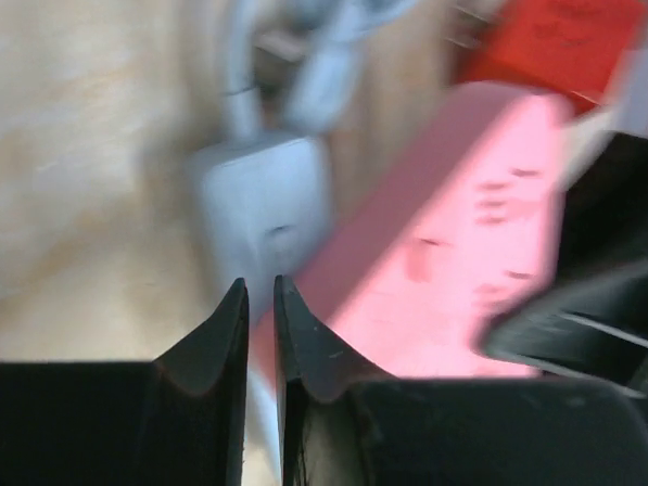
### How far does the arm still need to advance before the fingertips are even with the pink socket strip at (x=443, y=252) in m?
roughly 0.014 m

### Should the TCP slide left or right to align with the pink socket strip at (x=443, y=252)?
right

